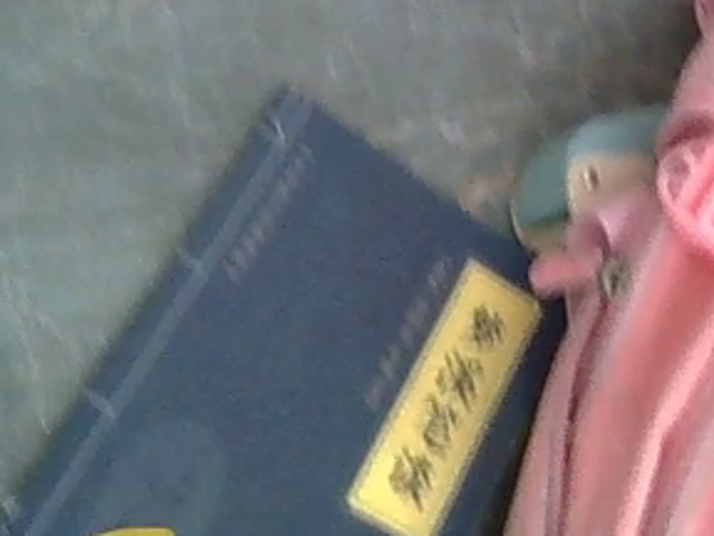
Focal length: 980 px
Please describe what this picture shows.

A blurry close view shows a dark blue book with dark writing on a yellow label, lying at an angle on a grey-green surface beside a pink item and a teal and beige object.

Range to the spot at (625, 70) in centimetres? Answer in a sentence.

The spot at (625, 70) is at a depth of 38.6 centimetres.

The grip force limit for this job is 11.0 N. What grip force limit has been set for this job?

The grip force limit is 11.0 N.

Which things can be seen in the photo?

There is a navy book with a yellow label, a pink folded item, a rounded teal and beige object, and a bit of something yellow at the bottom edge, all over a grey-green surface.

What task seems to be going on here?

The gripper may be about to handle the book lying on the surface, though no grasp is clearly under way.

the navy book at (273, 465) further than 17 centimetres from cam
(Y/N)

Y

